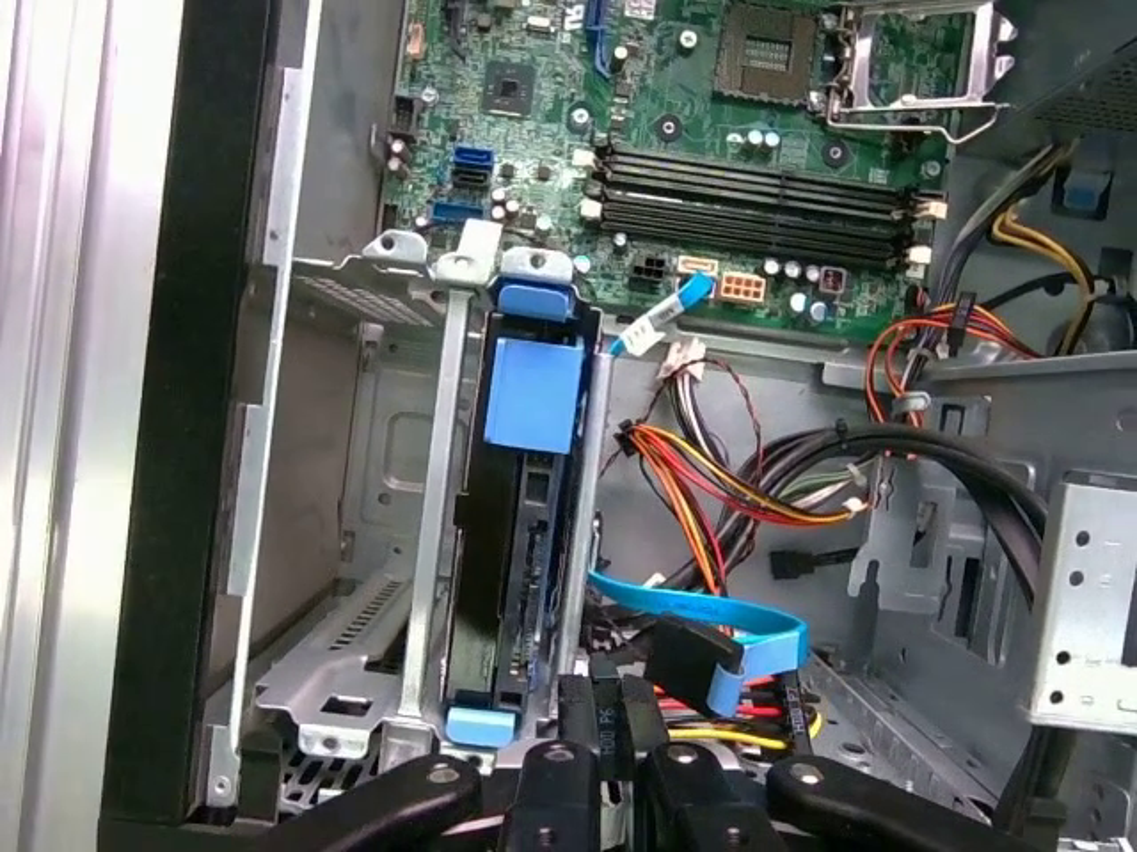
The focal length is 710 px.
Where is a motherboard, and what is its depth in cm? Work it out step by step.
Position in the image: (642, 137)
Edge pixels: (388, 143), (943, 177)
Size in pixels = √((943 − 388)² + (177 − 143)²) = 556 px
Actual size ≈ 24.3 cm
Distance = focal length × actual size / size in pixels = 710 × 24.3 / 556 = 31.0 cm
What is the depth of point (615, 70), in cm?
30.4
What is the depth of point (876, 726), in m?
0.244
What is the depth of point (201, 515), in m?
0.155
